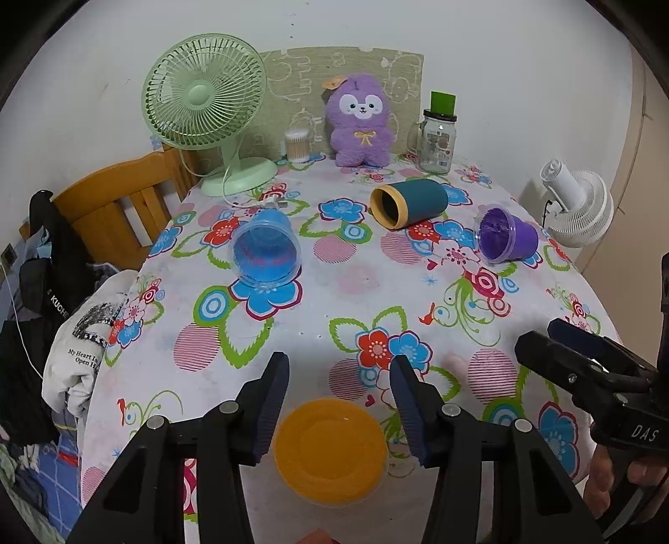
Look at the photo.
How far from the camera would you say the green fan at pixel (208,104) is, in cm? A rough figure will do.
28 cm
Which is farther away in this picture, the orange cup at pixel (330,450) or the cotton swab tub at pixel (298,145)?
The cotton swab tub
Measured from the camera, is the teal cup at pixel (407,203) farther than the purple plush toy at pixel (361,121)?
No
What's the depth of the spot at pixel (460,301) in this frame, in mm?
257 mm
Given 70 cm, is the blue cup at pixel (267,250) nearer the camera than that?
Yes
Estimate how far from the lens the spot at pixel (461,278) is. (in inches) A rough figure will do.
11 in
